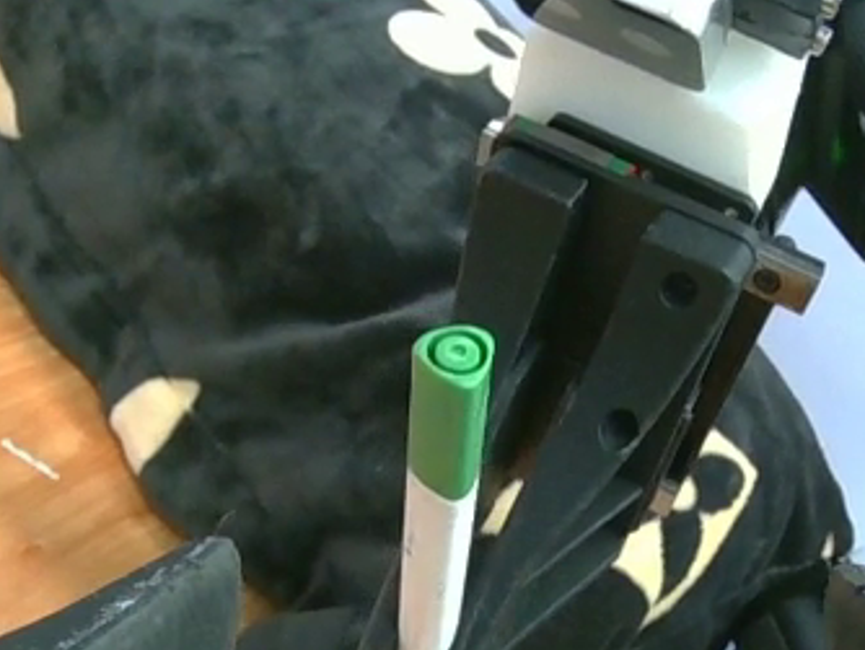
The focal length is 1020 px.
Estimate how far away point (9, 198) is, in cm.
47.2
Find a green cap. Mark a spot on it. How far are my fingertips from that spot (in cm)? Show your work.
Where the fingertips would meet: pixel (526, 573), depth ≈ 14.9 cm
Green cap: pixel (454, 353), depth ≈ 15.1 cm
Forward = object depth − fingertip depth = 15.1 − 14.9 = 0.2 cm
Right of the fingertips ≈ -1.1 cm
Down from the fingertips ≈ -3.2 cm
Distance = √(forward² + right² + down²) = √(0.2² + (-1.1)² + (-3.2)²) = 3.4 cm
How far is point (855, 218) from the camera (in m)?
0.289
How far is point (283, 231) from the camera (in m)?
0.417
